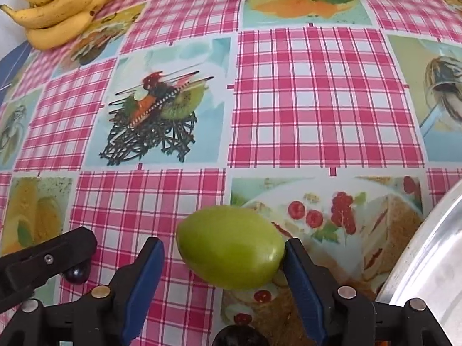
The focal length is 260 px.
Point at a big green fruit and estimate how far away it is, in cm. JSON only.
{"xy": [231, 246], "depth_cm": 10.1}
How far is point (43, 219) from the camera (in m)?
0.183
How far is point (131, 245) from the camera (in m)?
0.152
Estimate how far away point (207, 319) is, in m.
0.124
